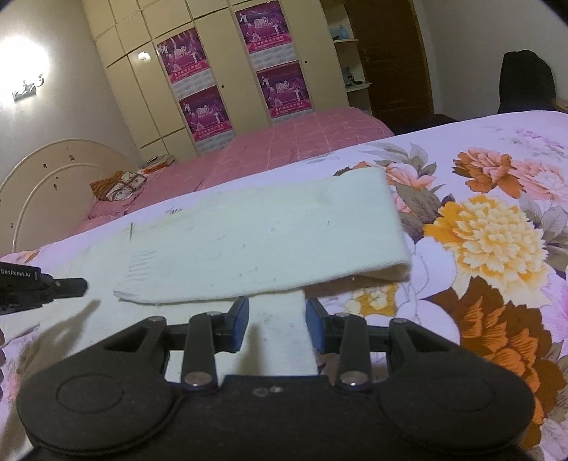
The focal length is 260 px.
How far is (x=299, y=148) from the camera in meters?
1.271

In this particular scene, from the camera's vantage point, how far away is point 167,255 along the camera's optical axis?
26.2 centimetres

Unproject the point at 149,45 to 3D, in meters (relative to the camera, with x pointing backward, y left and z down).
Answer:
(-1.741, 1.179, -1.815)

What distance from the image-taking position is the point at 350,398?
48 millimetres

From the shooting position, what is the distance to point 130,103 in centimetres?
205.8

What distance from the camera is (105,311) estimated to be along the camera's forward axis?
222 millimetres

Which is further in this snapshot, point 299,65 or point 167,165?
point 167,165

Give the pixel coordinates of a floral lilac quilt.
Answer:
(496, 149)

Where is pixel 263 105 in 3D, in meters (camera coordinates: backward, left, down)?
(-2.220, 0.128, -1.255)

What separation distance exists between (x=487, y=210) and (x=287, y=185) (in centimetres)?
21.5

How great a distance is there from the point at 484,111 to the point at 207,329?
2.943 metres

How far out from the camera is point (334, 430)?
4.0 centimetres

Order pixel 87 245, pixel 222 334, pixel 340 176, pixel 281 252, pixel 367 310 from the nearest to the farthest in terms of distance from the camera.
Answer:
1. pixel 222 334
2. pixel 367 310
3. pixel 281 252
4. pixel 340 176
5. pixel 87 245

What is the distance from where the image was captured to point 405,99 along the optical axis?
8.181 feet

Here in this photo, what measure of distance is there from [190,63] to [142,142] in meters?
0.928

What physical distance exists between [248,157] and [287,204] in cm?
120.6

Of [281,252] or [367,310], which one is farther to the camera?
[281,252]

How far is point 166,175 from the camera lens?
6.031 ft

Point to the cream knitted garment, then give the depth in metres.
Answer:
[256, 241], 0.232 metres
